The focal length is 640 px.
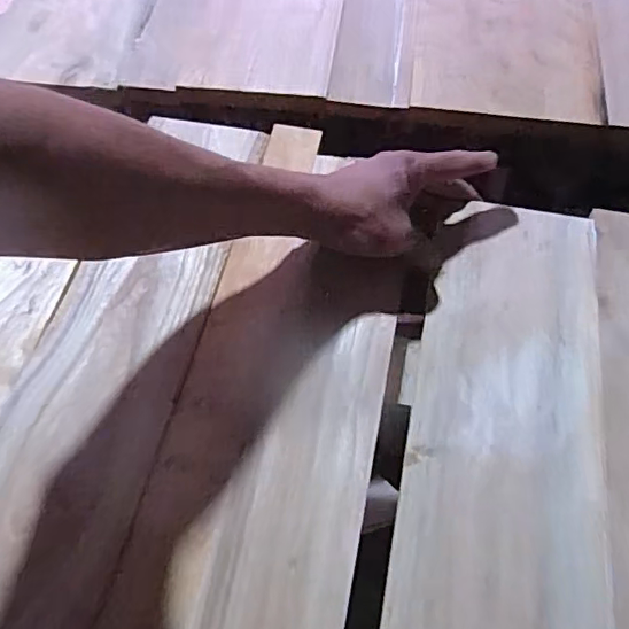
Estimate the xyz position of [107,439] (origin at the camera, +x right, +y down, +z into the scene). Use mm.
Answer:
(-138, 79, 446)

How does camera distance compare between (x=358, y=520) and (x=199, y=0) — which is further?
(x=199, y=0)

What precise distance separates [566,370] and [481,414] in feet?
0.238

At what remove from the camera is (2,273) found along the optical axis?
505 millimetres

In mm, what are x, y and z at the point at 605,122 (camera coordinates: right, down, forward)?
(261, -175, 554)

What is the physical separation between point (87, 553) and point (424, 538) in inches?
7.94

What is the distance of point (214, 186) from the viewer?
15.05 inches

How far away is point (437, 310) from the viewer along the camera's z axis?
48.1 centimetres

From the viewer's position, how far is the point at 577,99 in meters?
0.563

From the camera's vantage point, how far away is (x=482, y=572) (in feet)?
1.290

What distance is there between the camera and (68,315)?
0.489 m

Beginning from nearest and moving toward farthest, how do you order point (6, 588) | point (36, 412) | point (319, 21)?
point (6, 588)
point (36, 412)
point (319, 21)

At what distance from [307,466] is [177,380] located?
0.359 ft

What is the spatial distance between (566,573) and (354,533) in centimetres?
12.4

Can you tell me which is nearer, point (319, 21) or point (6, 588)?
point (6, 588)

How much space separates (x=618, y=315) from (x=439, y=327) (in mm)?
134

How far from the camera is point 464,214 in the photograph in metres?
0.517

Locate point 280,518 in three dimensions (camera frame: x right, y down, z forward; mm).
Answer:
(-21, 121, 417)

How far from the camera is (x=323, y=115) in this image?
0.584 metres

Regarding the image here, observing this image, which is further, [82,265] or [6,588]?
[82,265]

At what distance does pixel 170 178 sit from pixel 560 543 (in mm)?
313

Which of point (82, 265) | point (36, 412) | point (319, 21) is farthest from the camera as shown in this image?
point (319, 21)

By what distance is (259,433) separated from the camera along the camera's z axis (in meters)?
0.445
